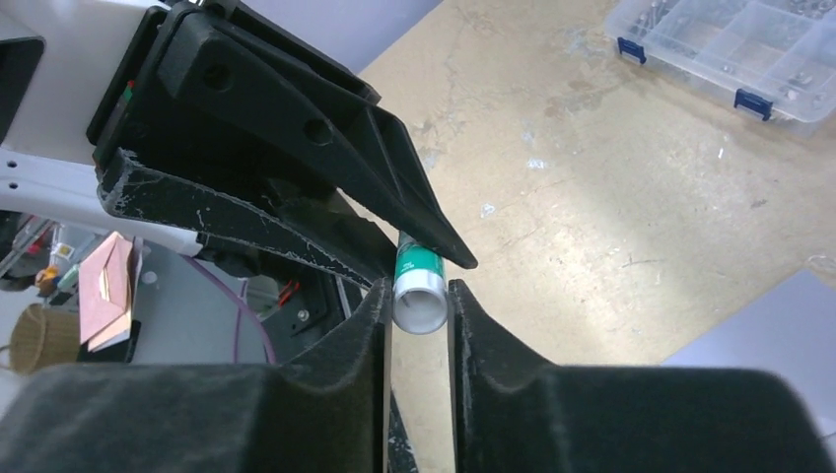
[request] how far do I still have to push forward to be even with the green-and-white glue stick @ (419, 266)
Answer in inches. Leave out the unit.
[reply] 0.6
